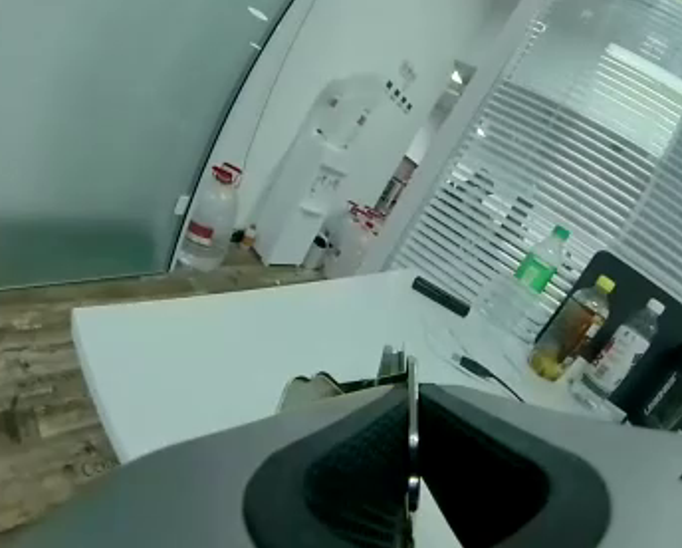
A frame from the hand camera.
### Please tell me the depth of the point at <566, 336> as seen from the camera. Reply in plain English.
The photo places the point at <566, 336> at a depth of 40.1 cm.

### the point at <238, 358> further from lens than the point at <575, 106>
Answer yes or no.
no

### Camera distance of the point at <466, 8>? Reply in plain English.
The scene depth at the point at <466, 8> is 190.6 cm.

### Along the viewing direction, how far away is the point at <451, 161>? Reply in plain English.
From the viewpoint of this photo, the point at <451, 161> is 60.5 cm away.

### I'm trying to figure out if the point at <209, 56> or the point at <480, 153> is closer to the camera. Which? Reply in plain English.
Out of the point at <209, 56> and the point at <480, 153>, closest to the camera is the point at <480, 153>.

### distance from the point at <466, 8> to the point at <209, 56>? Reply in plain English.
The distance from the point at <466, 8> to the point at <209, 56> is 243.6 cm.

